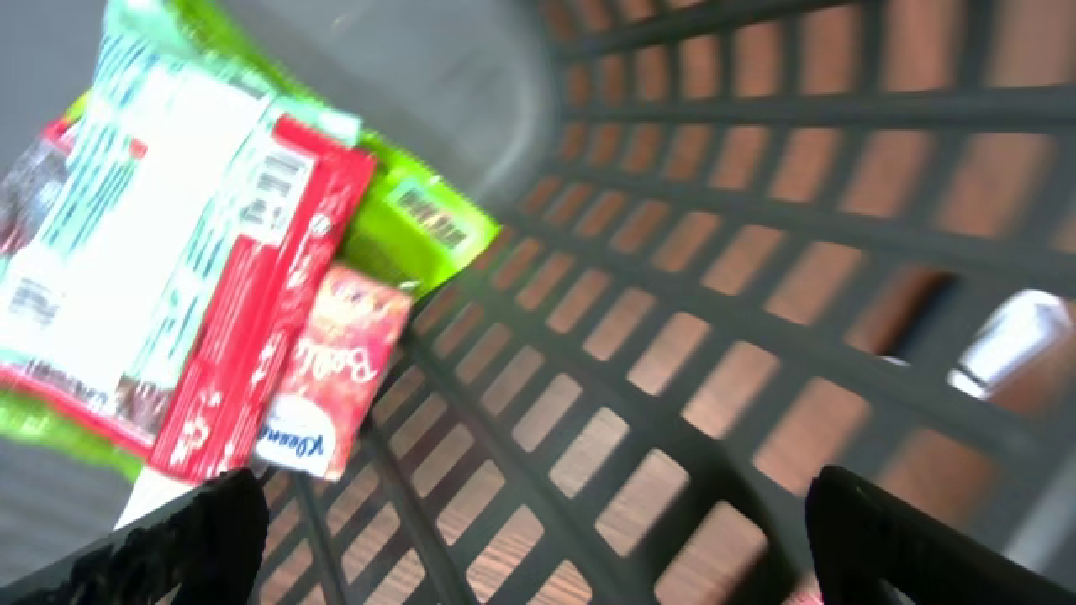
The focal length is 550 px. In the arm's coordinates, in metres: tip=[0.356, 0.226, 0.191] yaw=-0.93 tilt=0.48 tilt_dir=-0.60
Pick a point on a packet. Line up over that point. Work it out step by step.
Packet: at (357, 321)
Where the gripper would land: (392, 308)
Offset right in the picture ≈ -0.012 m
Offset up in the picture ≈ -0.003 m
Picture right, in the arm's axes = (cos(yaw), sin(yaw)) = (cos(-0.93), sin(-0.93)) = (0.598, -0.802)
Picture up, in the arm's axes = (-sin(yaw), cos(yaw)) = (0.802, 0.598)
Move = offset right * picture right + offset up * picture up = -0.012 * (0.598, -0.802) + (-0.003) * (0.802, 0.598) = (-0.010, 0.008) m
New position = tip + move = (0.356, 0.226) + (-0.010, 0.008) = (0.346, 0.234) m
Length of the move = sqrt((-0.010)^2 + 0.008^2) = 0.013 m
Lined up to begin with (within 0.02 m)? 0.013 < 0.02, so yes
